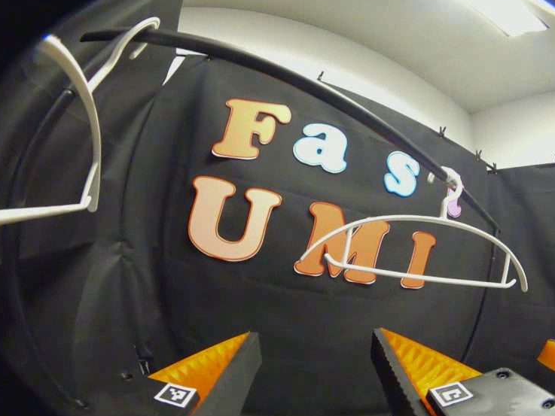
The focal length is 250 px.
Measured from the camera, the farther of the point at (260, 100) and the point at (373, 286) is the point at (260, 100).
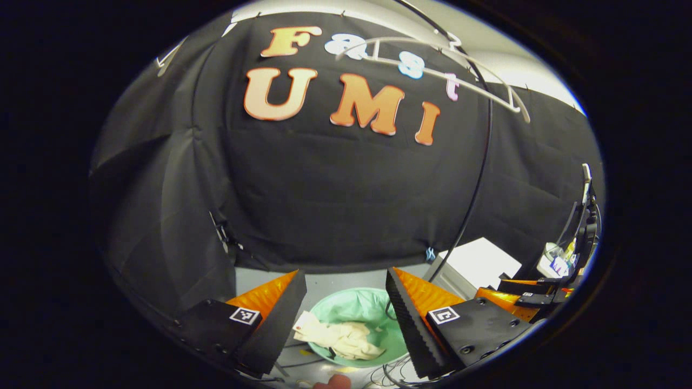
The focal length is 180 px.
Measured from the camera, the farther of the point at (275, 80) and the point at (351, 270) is the point at (351, 270).
